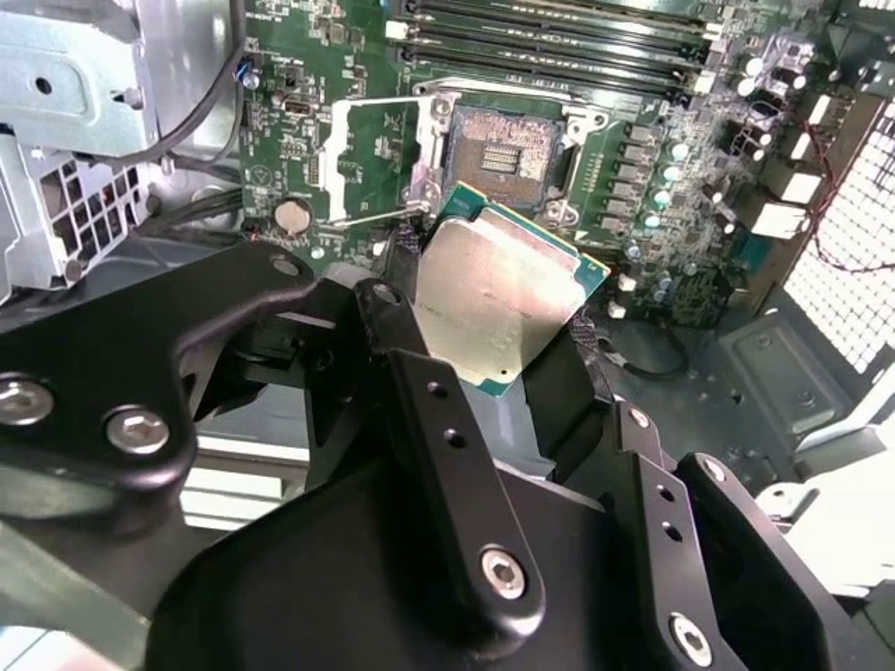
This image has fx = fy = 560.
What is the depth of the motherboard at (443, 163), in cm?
30.0
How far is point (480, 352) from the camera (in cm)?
14.9
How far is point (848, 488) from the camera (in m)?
0.233
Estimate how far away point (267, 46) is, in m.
0.274
